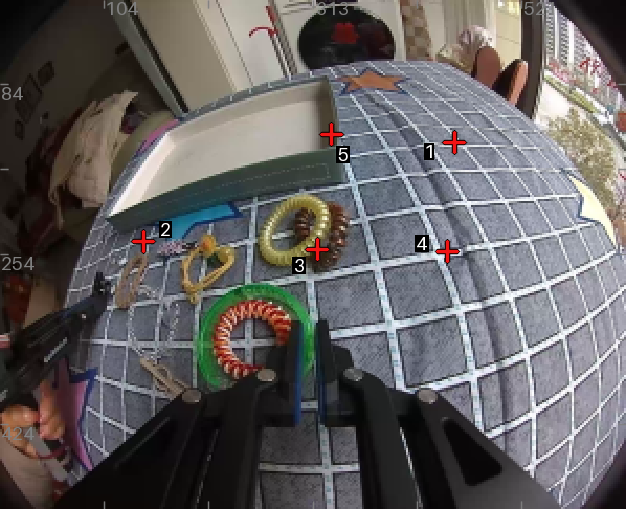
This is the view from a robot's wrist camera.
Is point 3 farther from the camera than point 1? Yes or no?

No

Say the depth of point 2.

227 mm

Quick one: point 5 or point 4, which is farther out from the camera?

Point 5

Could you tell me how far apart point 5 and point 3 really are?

152 mm

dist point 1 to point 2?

356 mm

